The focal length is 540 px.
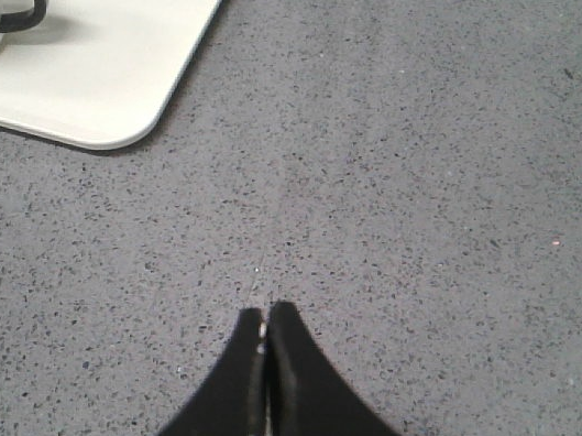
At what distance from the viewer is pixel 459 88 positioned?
38.6 cm

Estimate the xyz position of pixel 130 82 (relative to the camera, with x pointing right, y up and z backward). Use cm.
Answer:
(-10.8, 9.1, -35.7)

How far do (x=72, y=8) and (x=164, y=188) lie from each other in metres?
0.18

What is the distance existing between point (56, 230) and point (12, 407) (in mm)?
93

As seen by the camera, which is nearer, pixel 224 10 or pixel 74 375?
pixel 74 375

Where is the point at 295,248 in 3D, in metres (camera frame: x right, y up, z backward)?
(0.002, -0.017, -0.300)

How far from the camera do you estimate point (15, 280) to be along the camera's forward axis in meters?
0.27

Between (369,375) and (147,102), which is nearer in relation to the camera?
(369,375)

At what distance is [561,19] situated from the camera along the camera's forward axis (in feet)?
1.45

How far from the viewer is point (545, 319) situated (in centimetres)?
29.2

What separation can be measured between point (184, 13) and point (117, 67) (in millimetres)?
75

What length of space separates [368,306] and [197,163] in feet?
0.43

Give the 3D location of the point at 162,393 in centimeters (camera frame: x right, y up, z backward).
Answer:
(-5.9, -8.1, -25.1)

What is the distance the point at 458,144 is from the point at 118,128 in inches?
8.54

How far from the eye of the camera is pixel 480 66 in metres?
0.40

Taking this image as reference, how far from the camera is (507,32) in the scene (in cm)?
42.6

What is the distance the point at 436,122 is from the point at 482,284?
11.8cm

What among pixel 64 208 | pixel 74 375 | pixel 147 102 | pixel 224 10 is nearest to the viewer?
pixel 74 375

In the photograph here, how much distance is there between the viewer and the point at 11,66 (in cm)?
35.5

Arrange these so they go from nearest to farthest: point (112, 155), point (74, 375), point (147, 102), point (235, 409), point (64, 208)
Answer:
point (235, 409), point (74, 375), point (64, 208), point (112, 155), point (147, 102)

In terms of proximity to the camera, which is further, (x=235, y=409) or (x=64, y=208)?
(x=64, y=208)

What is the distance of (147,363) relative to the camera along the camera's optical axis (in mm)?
257

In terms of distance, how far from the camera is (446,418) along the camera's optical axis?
0.848ft
